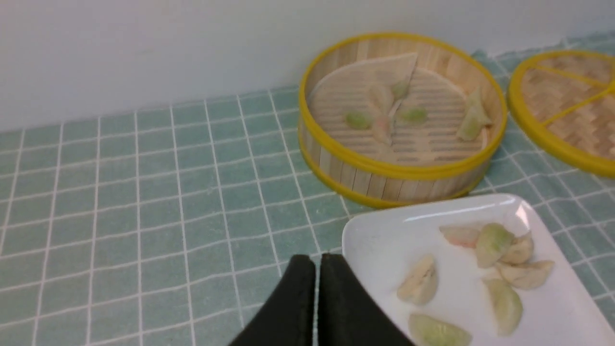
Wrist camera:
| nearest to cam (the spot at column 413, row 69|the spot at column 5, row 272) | The spot at column 5, row 272. |
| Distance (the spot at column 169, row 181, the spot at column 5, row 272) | 19 cm. |
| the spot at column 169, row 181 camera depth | 53 cm. |
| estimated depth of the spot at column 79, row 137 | 58 cm. |
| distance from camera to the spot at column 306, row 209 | 52 cm. |
